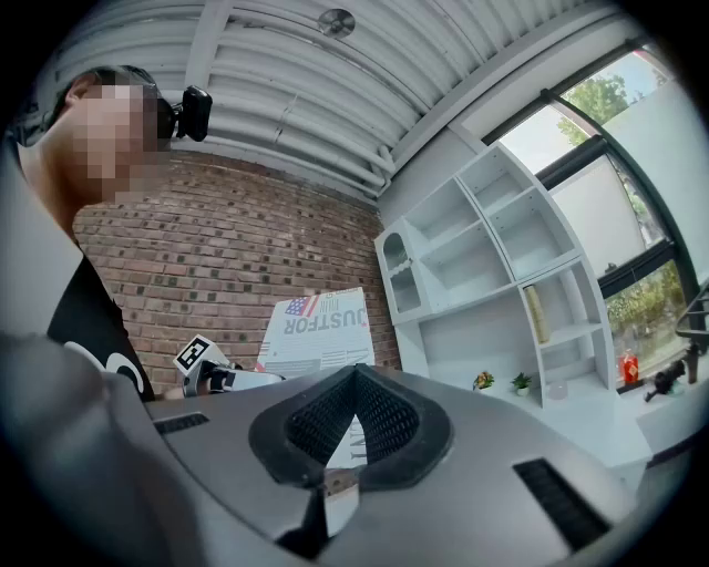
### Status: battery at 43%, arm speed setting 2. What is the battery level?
43%

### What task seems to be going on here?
Someone wearing a head-mounted device seems to be using grippers to handle a large sheet printed like a newspaper.

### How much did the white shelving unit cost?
I can't tell the shelving unit's price from a photo.

### distance from point (503, 305) to the spot seen at (316, 333)? Roughly is fine.
About 101 centimeters.

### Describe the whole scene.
A dark gripper is in the foreground of a room with a brick wall and a white ribbed ceiling. A person with a device on their head is on the left, near a sheet with large printed letters. On the right are a white shelving unit with small plants and a large window with greenery outside.

